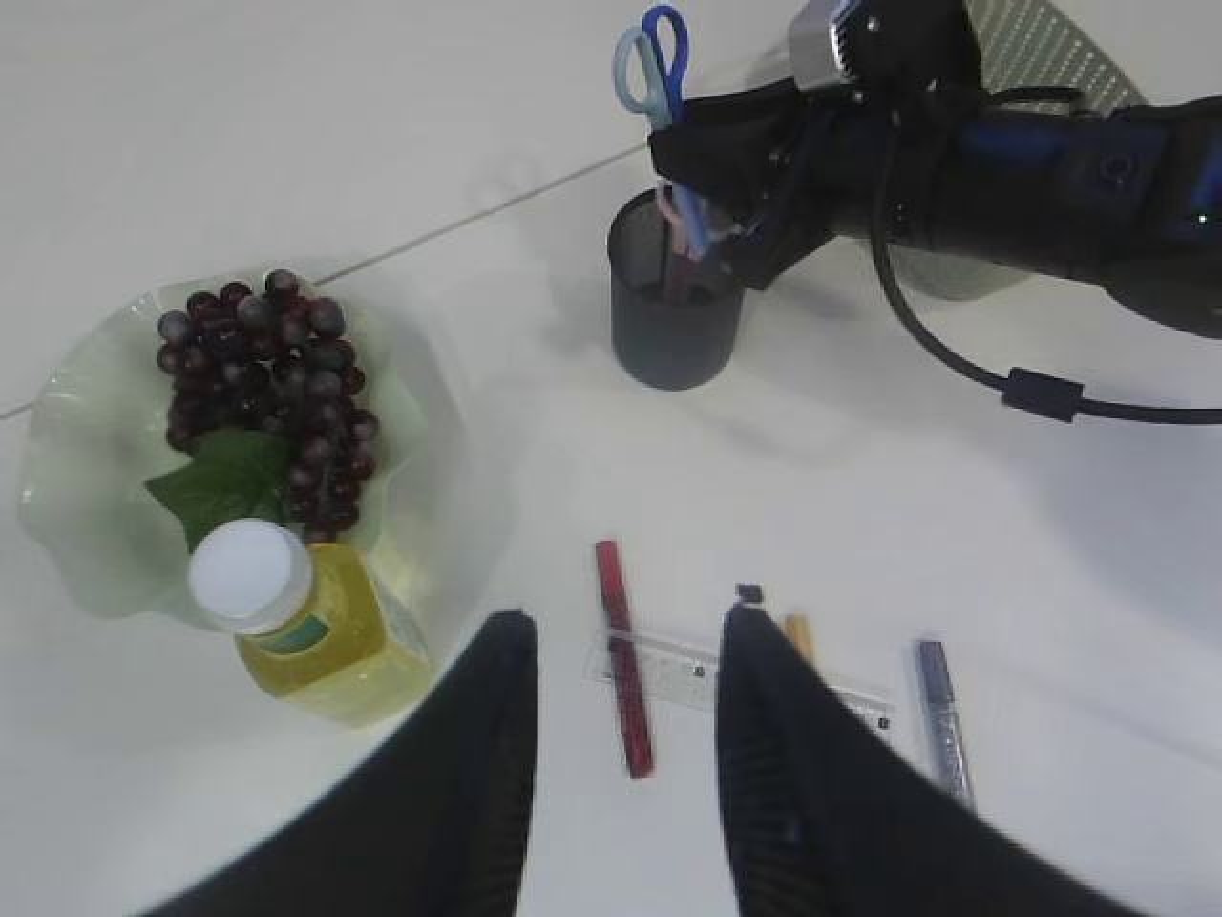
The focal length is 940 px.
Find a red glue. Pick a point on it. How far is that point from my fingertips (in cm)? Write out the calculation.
Where the fingertips would meet: at (630, 675), depth ≈ 12.0 cm
Red glue: at (621, 660), depth ≈ 52.4 cm
Forward = object depth − fingertip depth = 52.4 − 12.0 = 40.4 cm
Right of the fingertips ≈ 0.3 cm
Down from the fingertips ≈ 9.8 cm
Total distance = √(forward² + right² + down²) = √(40.4² + 0.3² + 9.8²) = 41.6 cm
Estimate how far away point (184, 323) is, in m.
0.530
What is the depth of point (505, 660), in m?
0.102
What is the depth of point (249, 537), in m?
0.348
